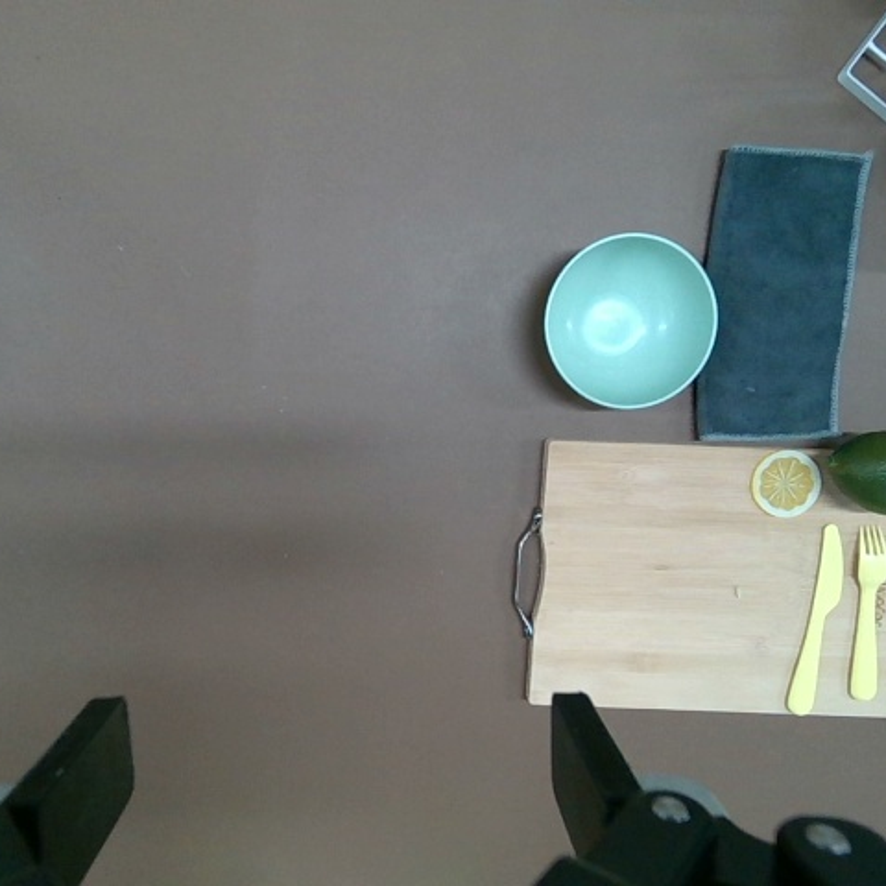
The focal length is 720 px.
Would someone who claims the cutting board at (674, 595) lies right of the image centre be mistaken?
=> no
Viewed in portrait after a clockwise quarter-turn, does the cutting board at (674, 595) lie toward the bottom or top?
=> bottom
